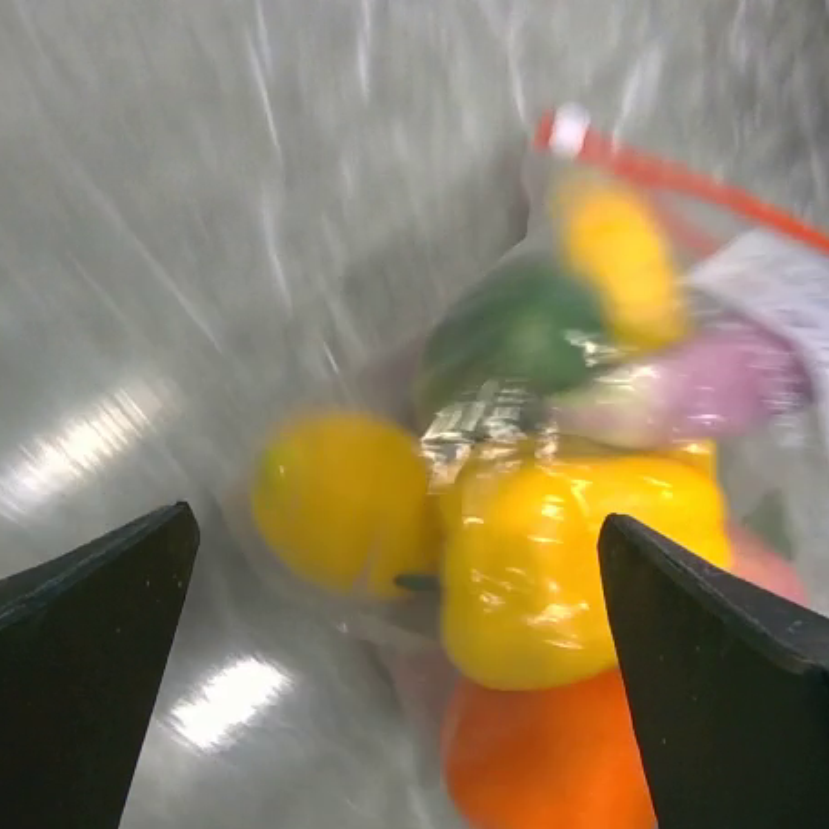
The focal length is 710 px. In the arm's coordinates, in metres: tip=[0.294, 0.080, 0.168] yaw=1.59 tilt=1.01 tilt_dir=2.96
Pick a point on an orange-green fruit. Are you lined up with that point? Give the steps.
Orange-green fruit: pixel (342, 508)
Where the gripper would land if lowered vertically: (325, 518)
Offset right in the picture ≈ 0.005 m
Offset up in the picture ≈ 0.003 m
Picture right, in the arm's axes = (cos(yaw), sin(yaw)) = (cos(1.59), sin(1.59)) = (-0.019, 1.000)
Picture up, in the arm's axes = (-sin(yaw), cos(yaw)) = (-1.000, -0.019)
Move = offset right × picture right + offset up × picture up = 0.005 × (-0.019, 1.000) + 0.003 × (-1.000, -0.019) = (-0.003, 0.005) m
Goal = tip + move = (0.294, 0.080) + (-0.003, 0.005) = (0.291, 0.085) m
Length of the move = √((-0.003)² + 0.005²) = 0.006 m
Lined up (within 0.02 m)? 0.006 < 0.02, so yes
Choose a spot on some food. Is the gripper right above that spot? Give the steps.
Food: pixel (524, 613)
Where the gripper would land if lowered vertically: (325, 518)
Offset right in the picture ≈ 0.045 m
Offset up in the picture ≈ -0.025 m
Picture right, in the arm's axes = (cos(yaw), sin(yaw)) = (cos(1.59), sin(1.59)) = (-0.019, 1.000)
Picture up, in the arm's axes = (-sin(yaw), cos(yaw)) = (-1.000, -0.019)
Move = offset right × picture right + offset up × picture up = 0.045 × (-0.019, 1.000) + (-0.025) × (-1.000, -0.019) = (0.024, 0.045) m
Goal = tip + move = (0.294, 0.080) + (0.024, 0.045) = (0.318, 0.125) m
Length of the move = √(0.024² + 0.045²) = 0.051 m
Lined up (within 0.02 m)? 0.051 ≥ 0.02, so no
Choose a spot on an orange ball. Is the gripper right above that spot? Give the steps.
Orange ball: pixel (544, 768)
Where the gripper would land if lowered vertically: (325, 518)
Offset right in the picture ≈ 0.058 m
Offset up in the picture ≈ -0.070 m
Picture right, in the arm's axes = (cos(yaw), sin(yaw)) = (cos(1.59), sin(1.59)) = (-0.019, 1.000)
Picture up, in the arm's axes = (-sin(yaw), cos(yaw)) = (-1.000, -0.019)
Move = offset right × picture right + offset up × picture up = 0.058 × (-0.019, 1.000) + (-0.070) × (-1.000, -0.019) = (0.069, 0.059) m
Goal = tip + move = (0.294, 0.080) + (0.069, 0.059) = (0.363, 0.139) m
Length of the move = √(0.069² + 0.059²) = 0.091 m
Lined up (within 0.02 m)? 0.091 ≥ 0.02, so no
